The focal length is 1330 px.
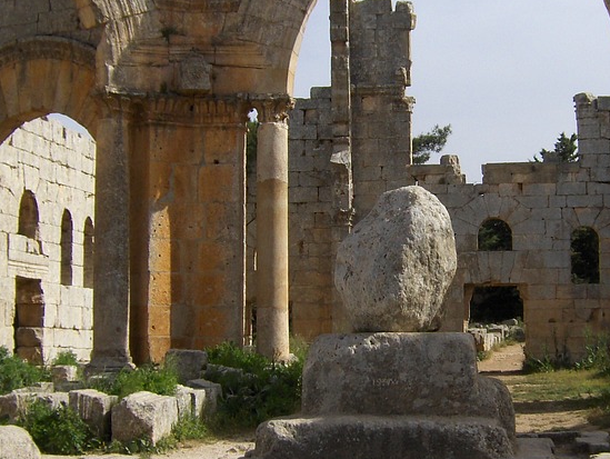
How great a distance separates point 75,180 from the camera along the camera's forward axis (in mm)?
24221

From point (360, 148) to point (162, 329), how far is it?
31.3 feet

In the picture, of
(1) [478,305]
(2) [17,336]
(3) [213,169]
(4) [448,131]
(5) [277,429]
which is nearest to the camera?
(5) [277,429]

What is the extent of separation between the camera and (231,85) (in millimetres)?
14840

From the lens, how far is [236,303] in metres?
14.8

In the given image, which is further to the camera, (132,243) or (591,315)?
(591,315)

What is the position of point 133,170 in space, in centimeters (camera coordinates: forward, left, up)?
(1472, 188, 65)

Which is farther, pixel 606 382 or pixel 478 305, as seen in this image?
pixel 478 305

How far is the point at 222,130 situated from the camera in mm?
14817

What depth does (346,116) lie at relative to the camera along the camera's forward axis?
74.6 feet

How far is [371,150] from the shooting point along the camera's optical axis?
23.6 meters

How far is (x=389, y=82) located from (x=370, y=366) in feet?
48.9

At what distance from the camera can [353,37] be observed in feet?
77.2

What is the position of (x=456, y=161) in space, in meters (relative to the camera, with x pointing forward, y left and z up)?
(24.79, -2.84, 1.27)

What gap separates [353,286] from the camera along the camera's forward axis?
31.0 ft

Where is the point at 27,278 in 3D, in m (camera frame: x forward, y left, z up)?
(21.73, 4.48, -0.79)

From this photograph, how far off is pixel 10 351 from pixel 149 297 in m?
6.23

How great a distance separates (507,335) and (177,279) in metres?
19.1

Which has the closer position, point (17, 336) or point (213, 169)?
point (213, 169)

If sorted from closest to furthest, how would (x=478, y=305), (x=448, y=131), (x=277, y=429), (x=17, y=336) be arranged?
1. (x=277, y=429)
2. (x=17, y=336)
3. (x=478, y=305)
4. (x=448, y=131)

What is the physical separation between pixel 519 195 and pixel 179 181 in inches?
433

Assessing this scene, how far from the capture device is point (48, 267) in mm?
22596

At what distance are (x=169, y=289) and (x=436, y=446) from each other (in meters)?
6.69
